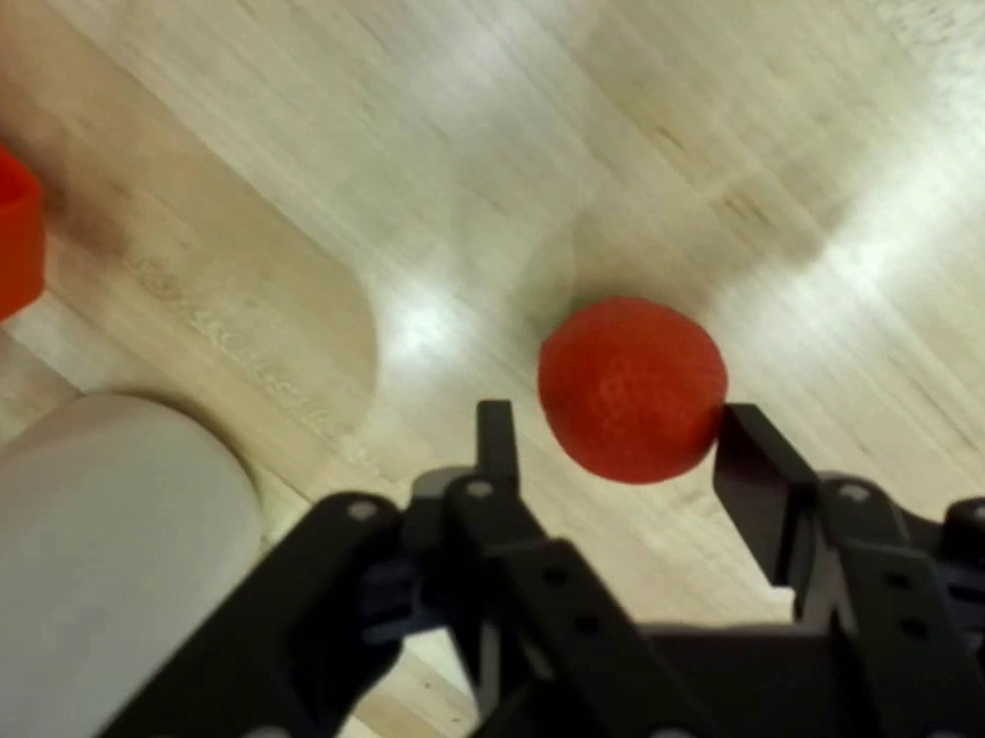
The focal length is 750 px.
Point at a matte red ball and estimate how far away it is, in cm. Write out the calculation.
Position in the image: (631, 365)
Opposite edges: (539, 370), (721, 409)
Size in pixels = √((721 - 539)² + (409 - 370)²) = 186 px
Actual size ≈ 4.1 cm
Distance = focal length · actual size / size in pixels = 750 · 4.1 / 186 = 16.5 cm
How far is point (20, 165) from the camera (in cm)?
20.0
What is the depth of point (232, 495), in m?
0.234
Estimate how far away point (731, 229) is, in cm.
18.0
